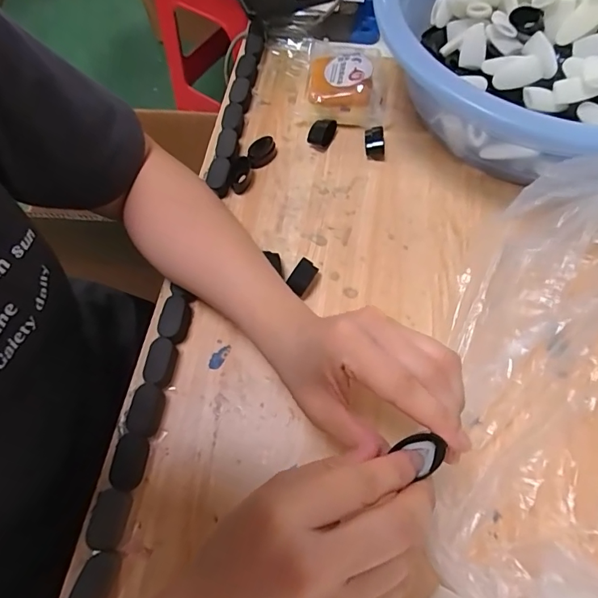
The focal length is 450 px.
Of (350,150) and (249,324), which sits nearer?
(249,324)

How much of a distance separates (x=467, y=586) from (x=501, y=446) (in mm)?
96

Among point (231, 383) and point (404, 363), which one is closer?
point (404, 363)

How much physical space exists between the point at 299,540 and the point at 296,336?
0.11m

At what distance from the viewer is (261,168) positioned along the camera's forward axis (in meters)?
0.46

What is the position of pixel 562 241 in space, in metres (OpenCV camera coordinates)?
(0.207, -0.045, 0.350)

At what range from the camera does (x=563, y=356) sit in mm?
346

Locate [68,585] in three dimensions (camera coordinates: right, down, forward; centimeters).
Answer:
(-15.4, 19.1, 29.8)

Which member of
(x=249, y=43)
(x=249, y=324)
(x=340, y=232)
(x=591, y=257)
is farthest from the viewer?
(x=249, y=43)

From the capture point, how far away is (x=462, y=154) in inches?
16.57

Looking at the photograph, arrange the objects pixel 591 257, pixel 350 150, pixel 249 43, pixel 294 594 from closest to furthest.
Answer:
pixel 294 594
pixel 591 257
pixel 350 150
pixel 249 43

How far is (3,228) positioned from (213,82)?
3.870ft

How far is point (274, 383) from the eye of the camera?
0.35m

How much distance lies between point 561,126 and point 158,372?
0.34m

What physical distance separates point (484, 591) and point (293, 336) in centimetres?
18.9

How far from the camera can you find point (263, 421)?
1.111 feet

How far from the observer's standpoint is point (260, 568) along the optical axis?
180 mm

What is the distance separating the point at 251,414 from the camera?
342 millimetres

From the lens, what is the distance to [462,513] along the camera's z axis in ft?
0.99

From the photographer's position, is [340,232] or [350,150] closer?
[340,232]

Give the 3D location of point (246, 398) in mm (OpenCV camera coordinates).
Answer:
(-41, 77, 348)

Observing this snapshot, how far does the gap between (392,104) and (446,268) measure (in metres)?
0.21

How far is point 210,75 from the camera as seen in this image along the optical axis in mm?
1280
